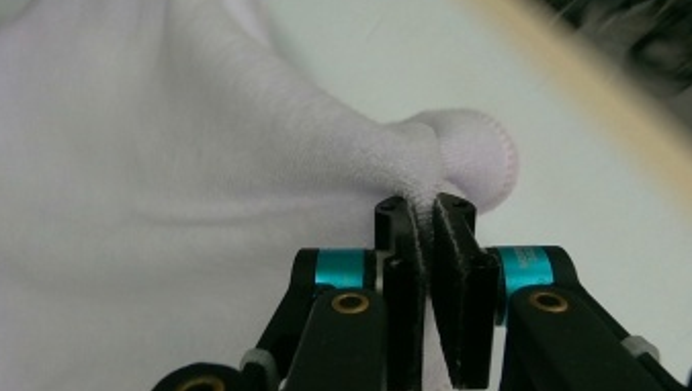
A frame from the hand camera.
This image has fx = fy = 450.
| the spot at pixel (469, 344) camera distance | 8.0 centimetres |
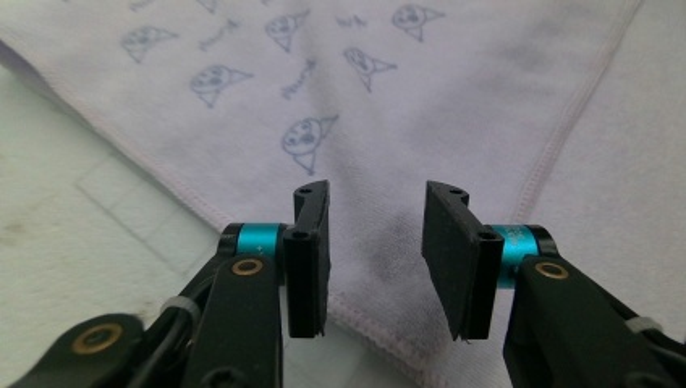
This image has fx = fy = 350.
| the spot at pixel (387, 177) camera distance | 14.4 centimetres |
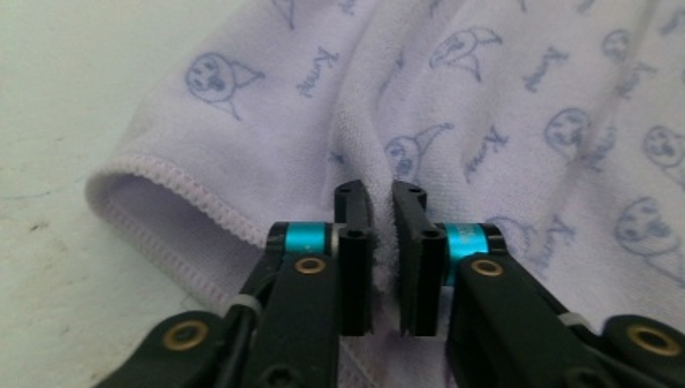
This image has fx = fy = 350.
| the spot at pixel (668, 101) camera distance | 16.1 centimetres |
